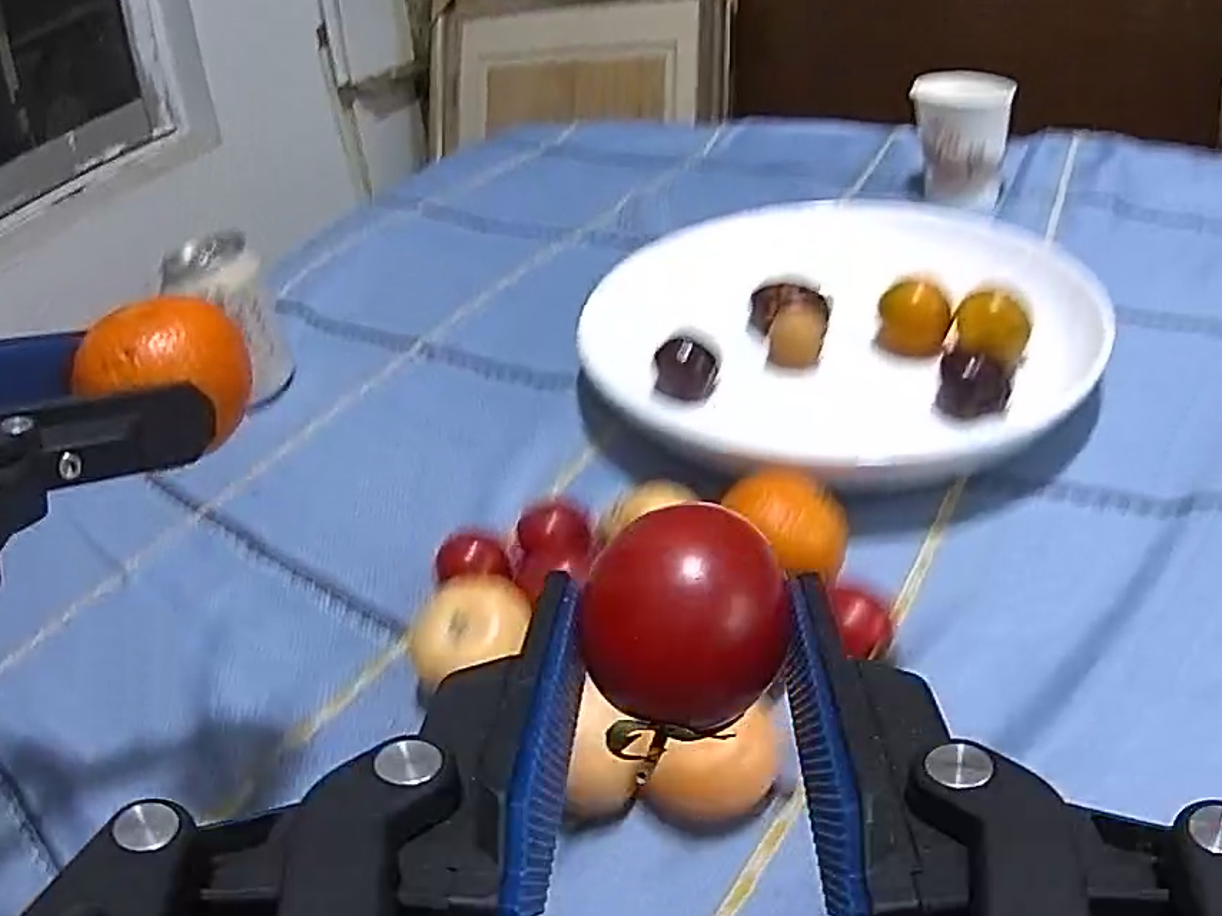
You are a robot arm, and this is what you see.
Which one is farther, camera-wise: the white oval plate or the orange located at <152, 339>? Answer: white oval plate
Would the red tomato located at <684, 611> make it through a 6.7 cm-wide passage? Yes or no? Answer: yes
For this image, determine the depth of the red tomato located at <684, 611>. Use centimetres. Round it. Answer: 11
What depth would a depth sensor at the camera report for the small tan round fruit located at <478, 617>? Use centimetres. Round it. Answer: 27
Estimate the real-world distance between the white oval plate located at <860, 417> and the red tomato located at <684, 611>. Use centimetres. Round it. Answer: 29
